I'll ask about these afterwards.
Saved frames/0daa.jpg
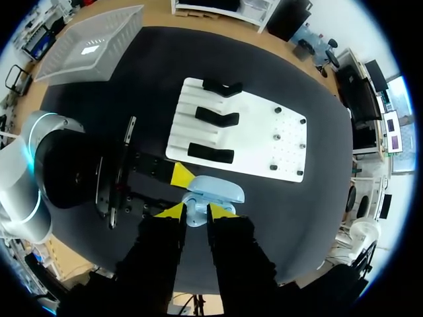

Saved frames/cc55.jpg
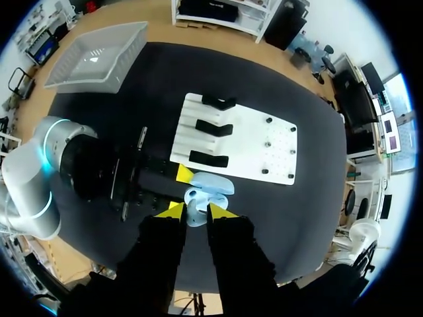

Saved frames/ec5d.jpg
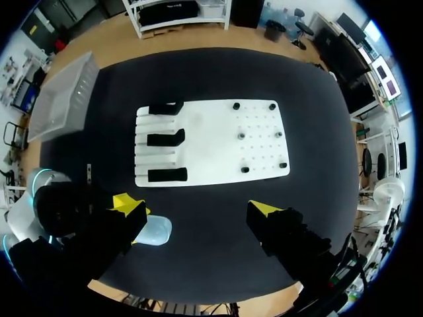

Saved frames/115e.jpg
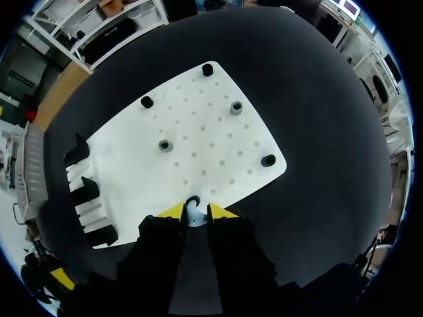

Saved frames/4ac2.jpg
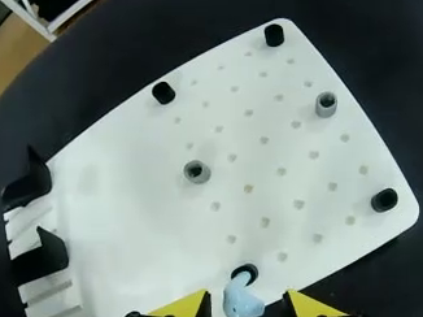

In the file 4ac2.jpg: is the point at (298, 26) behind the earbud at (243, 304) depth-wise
Yep
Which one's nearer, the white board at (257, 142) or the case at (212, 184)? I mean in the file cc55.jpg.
The case
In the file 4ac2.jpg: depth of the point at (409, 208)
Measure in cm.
12 cm
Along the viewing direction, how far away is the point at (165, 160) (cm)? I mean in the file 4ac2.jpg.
17 cm
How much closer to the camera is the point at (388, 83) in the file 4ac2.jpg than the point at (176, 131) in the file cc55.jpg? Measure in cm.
13 cm
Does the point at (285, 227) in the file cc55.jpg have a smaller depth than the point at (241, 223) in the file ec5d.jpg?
Nope
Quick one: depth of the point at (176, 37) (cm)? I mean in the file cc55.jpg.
118 cm
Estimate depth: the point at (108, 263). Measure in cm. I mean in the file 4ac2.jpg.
16 cm
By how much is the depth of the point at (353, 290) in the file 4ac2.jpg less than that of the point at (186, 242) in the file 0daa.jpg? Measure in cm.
11 cm
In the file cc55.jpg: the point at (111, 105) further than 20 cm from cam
Yep
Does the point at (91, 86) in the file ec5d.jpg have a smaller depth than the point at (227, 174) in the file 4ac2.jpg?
Nope
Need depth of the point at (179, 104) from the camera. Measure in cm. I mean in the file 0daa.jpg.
24 cm
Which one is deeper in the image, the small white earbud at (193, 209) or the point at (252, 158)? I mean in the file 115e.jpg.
The point at (252, 158)
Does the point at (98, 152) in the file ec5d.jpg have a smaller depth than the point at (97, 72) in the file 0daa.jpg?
Nope
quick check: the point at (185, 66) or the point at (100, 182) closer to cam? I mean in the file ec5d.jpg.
The point at (100, 182)
